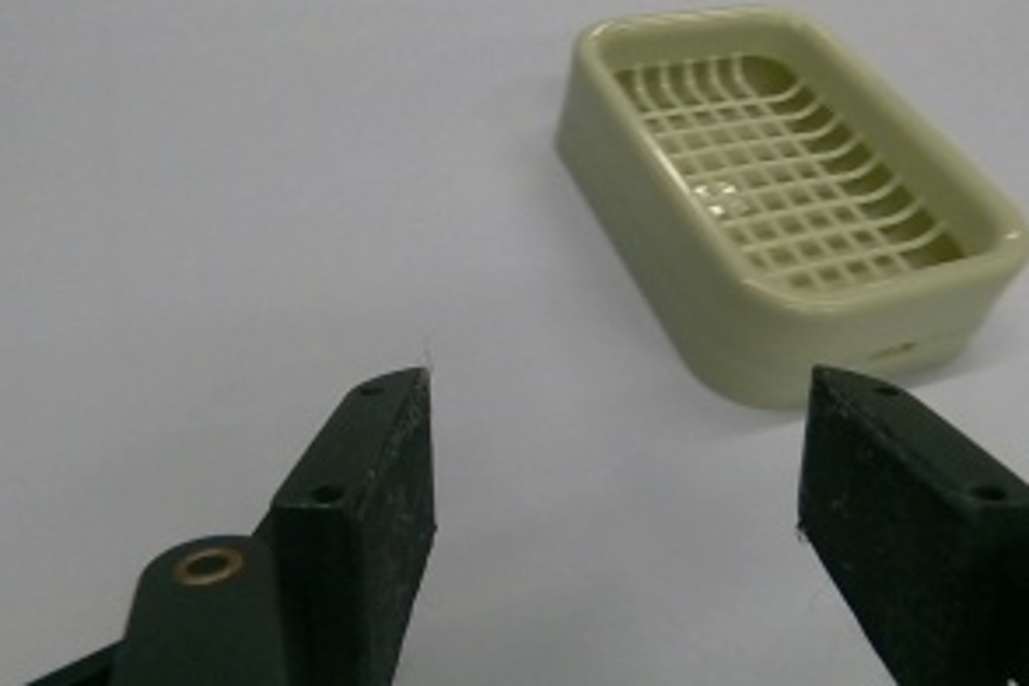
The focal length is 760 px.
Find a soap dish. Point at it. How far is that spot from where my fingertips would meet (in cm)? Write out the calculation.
Where the fingertips would meet: at (604, 432), depth ≈ 11.4 cm
Soap dish: at (789, 201), depth ≈ 20.5 cm
Ahead = object depth − fingertip depth = 20.5 − 11.4 = 9.1 cm
Right of the fingertips ≈ 5.8 cm
Down from the fingertips ≈ -5.6 cm
Distance = √(ahead² + right² + down²) = √(9.1² + 5.8² + (-5.6)²) = 12.2 cm
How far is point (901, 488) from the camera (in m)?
0.080
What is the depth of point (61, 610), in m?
0.137
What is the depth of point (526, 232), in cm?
21.1
